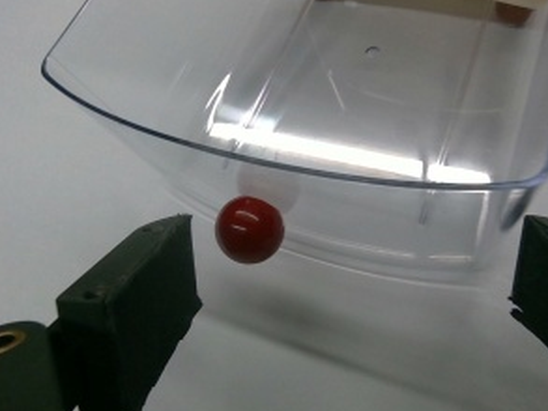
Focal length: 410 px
Estimate the camera's range to the point at 494,167. In meters, please. Leave out the unit.
=> 0.137
What is the depth value of the point at 184,81, in meters? Leave out the unit.
=> 0.201
If you measured from the camera, would the point at 363,47 or the point at 202,367 be closer?
=> point at 202,367
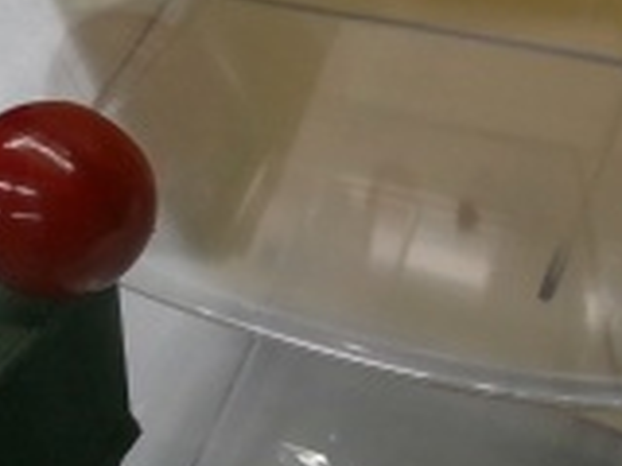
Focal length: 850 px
Estimate the camera's range to the point at 44,297. In meters, please. Leave out the unit.
=> 0.083
What is the depth value of the point at 281,374, in meters? Leave out the unit.
=> 0.221
